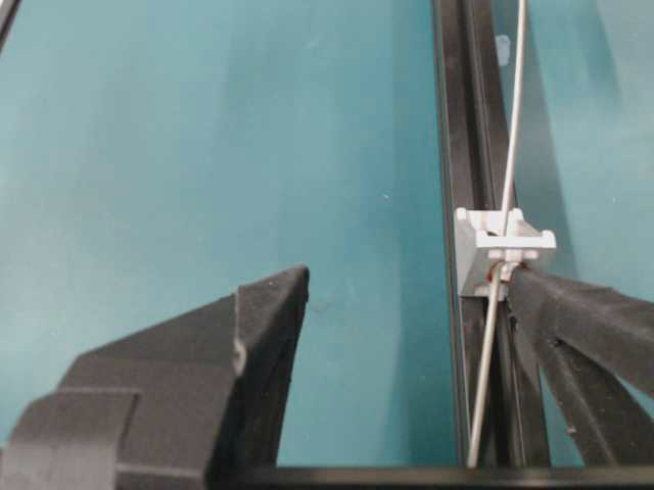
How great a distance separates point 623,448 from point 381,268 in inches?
5.05

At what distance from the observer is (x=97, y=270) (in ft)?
0.774

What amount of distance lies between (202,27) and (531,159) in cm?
15.8

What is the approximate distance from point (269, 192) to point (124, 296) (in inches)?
2.57

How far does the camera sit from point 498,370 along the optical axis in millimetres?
178

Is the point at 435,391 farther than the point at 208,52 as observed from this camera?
No

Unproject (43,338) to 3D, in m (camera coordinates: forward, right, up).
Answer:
(0.222, -0.094, -0.028)

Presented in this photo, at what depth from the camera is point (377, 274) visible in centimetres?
23.2

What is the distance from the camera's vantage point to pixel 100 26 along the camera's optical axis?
305mm

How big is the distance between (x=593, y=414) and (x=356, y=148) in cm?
16.5

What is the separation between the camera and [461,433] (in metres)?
0.175

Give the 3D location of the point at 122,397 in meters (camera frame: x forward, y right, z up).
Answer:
(0.072, -0.022, -0.015)

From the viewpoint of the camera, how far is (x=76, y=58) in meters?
0.294

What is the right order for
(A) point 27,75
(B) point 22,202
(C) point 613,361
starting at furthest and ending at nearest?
(A) point 27,75
(B) point 22,202
(C) point 613,361

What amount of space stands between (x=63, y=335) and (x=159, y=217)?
0.054 meters

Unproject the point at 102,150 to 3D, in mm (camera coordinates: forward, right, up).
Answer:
(265, -88, 41)

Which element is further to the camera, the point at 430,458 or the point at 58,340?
the point at 58,340

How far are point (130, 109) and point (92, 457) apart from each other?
234 mm

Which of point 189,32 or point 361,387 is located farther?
point 189,32

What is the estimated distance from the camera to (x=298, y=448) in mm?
201

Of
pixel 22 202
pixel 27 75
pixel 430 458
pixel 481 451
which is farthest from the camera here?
pixel 27 75

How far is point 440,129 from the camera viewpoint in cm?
22.9

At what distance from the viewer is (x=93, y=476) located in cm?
6.3
